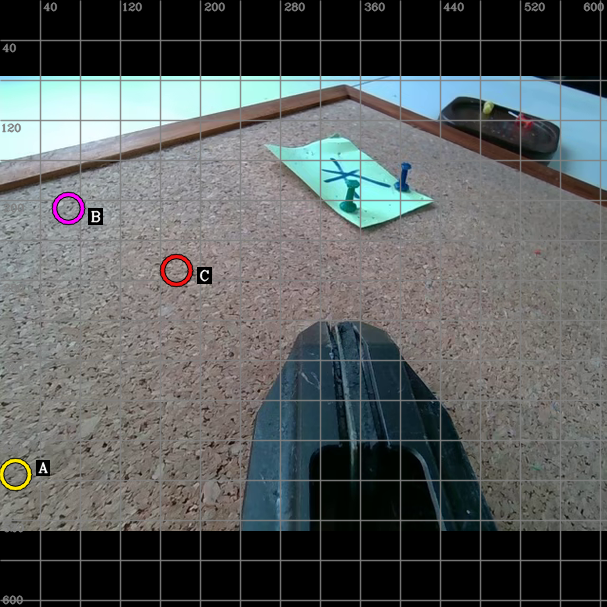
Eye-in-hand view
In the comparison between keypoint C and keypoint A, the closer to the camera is keypoint A.
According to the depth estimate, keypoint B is 14 centimeters from the camera.
